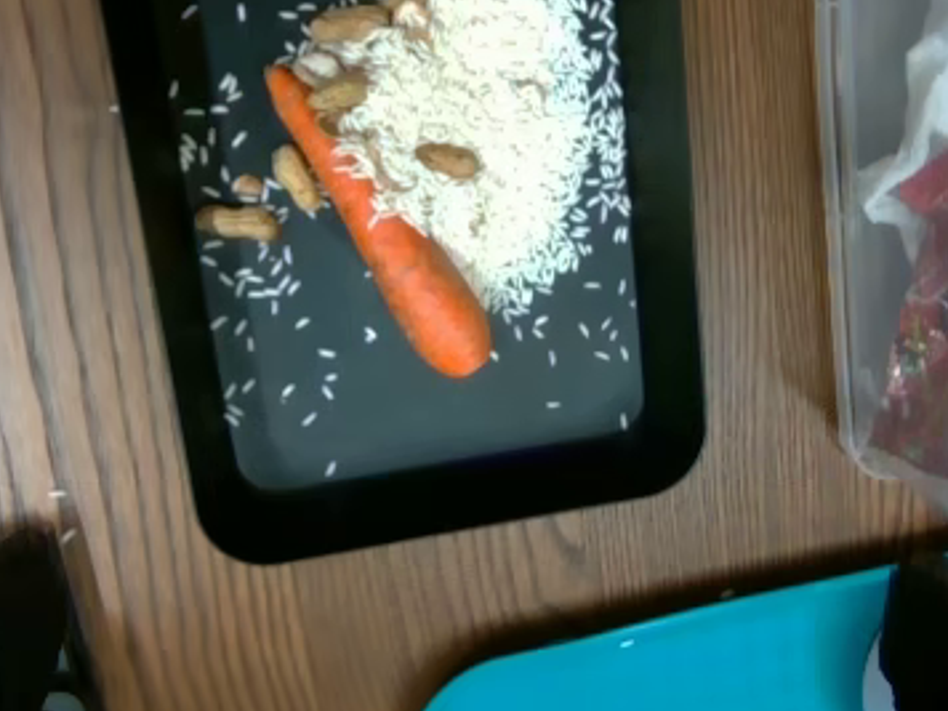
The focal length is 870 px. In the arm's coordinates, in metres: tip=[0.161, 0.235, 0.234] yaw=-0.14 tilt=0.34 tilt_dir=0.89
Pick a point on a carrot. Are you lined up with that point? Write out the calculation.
Carrot: pixel (435, 307)
Going straight down, the gripper lands at: (361, 266)
Gap right in the picture ≈ 0.026 m
Gap up in the picture ≈ -0.012 m
Picture right, in the arm's axes = (cos(yaw), sin(yaw)) = (cos(-0.14), sin(-0.14)) = (0.990, -0.140)
Picture up, in the arm's axes = (-sin(yaw), cos(yaw)) = (0.140, 0.990)
Move = gap right × picture right + gap up × picture up = 0.026 × (0.990, -0.140) + (-0.012) × (0.140, 0.990) = (0.024, -0.016) m
Target = tip + move = (0.161, 0.235) + (0.024, -0.016) = (0.185, 0.219) m
Distance to move = √(0.024² + (-0.016)²) = 0.029 m
Lined up (within 0.02 m)? 0.029 ≥ 0.02, so no
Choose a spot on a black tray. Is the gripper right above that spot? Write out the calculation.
Black tray: pixel (565, 432)
Going straight down, the gripper lands at: (361, 266)
Gap right in the picture ≈ 0.083 m
Gap up in the picture ≈ -0.070 m
Picture right, in the arm's axes = (cos(yaw), sin(yaw)) = (cos(-0.14), sin(-0.14)) = (0.990, -0.140)
Picture up, in the arm's axes = (-sin(yaw), cos(yaw)) = (0.140, 0.990)
Move = gap right × picture right + gap up × picture up = 0.083 × (0.990, -0.140) + (-0.070) × (0.140, 0.990) = (0.072, -0.081) m
Target = tip + move = (0.161, 0.235) + (0.072, -0.081) = (0.233, 0.154) m
Distance to move = √(0.072² + (-0.081)²) = 0.108 m
Lined up (within 0.02 m)? 0.108 ≥ 0.02, so no
